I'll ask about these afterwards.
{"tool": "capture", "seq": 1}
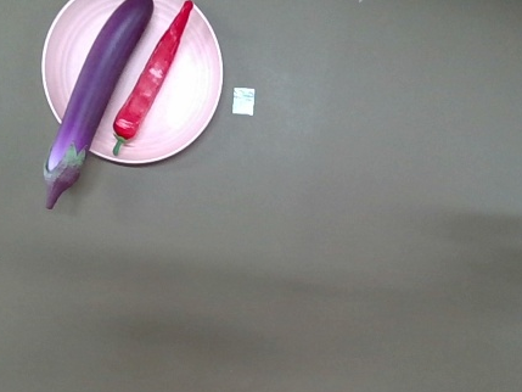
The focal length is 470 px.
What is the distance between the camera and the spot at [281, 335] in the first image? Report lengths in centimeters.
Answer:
Approximately 58 cm.
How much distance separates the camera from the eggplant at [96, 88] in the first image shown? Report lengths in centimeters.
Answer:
Around 50 cm.
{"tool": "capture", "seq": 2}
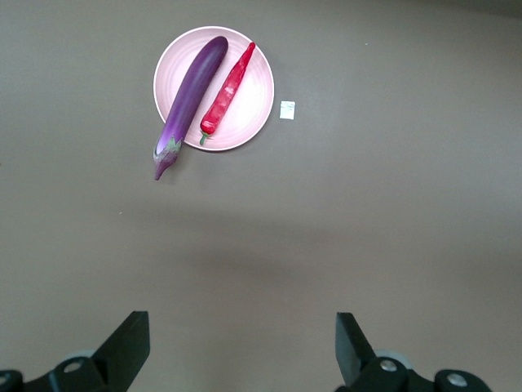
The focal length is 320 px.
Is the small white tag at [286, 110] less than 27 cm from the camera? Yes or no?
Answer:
no
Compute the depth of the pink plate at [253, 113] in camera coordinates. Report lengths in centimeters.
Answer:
The pink plate at [253, 113] sits about 54 cm away.
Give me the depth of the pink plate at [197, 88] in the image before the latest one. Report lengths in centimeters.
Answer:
55 cm or so.
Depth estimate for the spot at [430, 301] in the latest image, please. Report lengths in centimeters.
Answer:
60 cm from the camera.
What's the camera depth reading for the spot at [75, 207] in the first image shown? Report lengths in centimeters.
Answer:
That's 54 cm.
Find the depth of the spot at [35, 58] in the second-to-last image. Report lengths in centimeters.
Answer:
Close to 53 cm.
